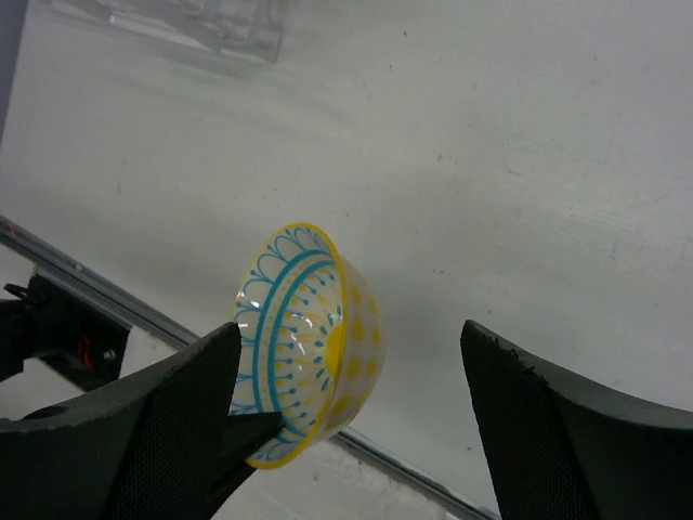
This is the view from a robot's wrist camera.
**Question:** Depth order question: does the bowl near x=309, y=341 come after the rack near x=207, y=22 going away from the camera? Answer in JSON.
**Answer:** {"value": false}

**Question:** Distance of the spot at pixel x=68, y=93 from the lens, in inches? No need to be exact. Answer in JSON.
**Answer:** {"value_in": 22}

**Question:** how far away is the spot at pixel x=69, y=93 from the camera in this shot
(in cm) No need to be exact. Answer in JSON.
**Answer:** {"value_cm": 56}

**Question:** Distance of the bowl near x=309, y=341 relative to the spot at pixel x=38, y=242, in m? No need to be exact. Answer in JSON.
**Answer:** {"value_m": 0.55}

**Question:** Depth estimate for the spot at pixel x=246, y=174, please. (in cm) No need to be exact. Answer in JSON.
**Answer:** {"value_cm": 45}

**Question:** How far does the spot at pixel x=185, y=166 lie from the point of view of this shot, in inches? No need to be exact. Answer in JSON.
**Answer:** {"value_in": 19}

